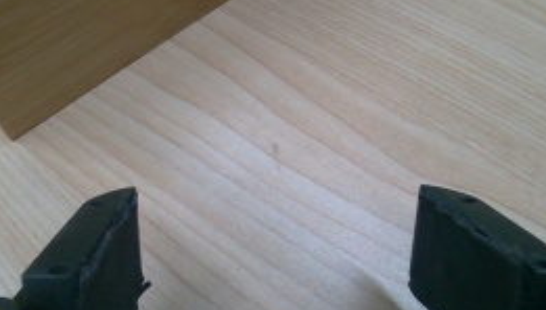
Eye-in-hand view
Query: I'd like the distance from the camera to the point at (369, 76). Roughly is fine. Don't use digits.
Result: Sixteen centimetres.
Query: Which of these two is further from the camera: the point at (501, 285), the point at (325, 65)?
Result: The point at (325, 65).
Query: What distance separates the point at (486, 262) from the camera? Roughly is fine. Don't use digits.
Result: Seven centimetres.
